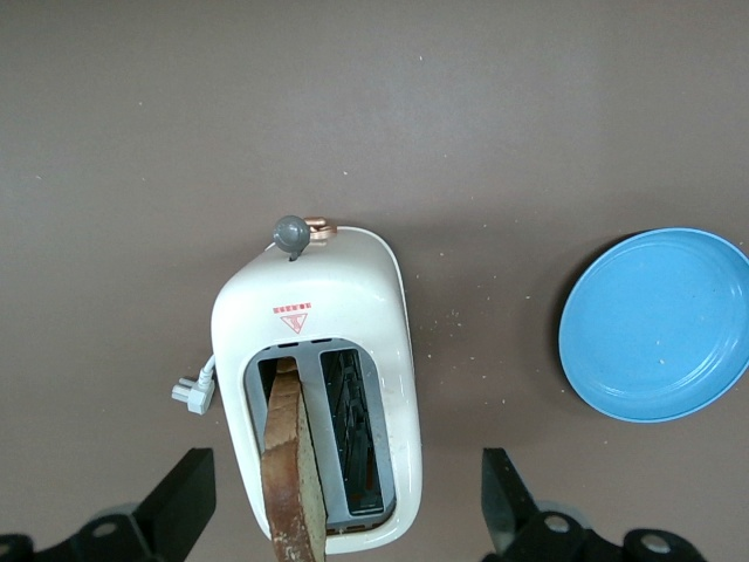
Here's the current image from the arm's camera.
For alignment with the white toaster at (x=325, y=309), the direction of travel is left.
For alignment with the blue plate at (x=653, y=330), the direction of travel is right.
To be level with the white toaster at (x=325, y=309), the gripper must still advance 12.3 cm.
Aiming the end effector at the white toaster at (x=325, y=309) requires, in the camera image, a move up.
